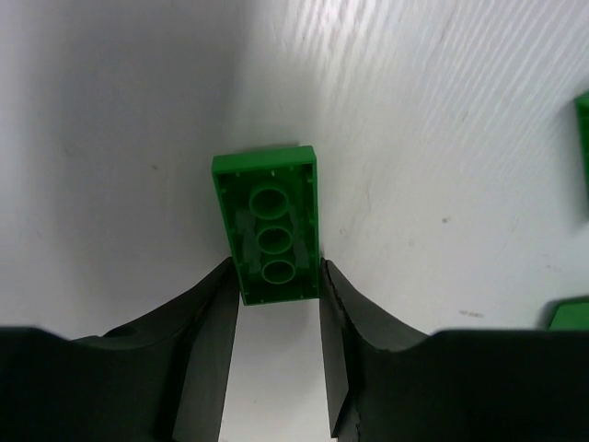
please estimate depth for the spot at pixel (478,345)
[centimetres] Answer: Around 3.3 cm
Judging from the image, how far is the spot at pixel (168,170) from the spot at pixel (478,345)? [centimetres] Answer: Around 11.3 cm
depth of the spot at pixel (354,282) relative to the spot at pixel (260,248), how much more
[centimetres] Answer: Around 4.0 cm
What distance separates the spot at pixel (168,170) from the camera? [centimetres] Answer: Around 12.3 cm
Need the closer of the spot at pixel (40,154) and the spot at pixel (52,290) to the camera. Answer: The spot at pixel (40,154)
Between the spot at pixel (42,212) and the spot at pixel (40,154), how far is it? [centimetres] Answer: Around 2.3 cm
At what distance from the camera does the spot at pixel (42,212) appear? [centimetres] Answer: Around 12.7 cm
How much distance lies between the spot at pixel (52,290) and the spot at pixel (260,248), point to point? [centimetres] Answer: Around 9.4 cm
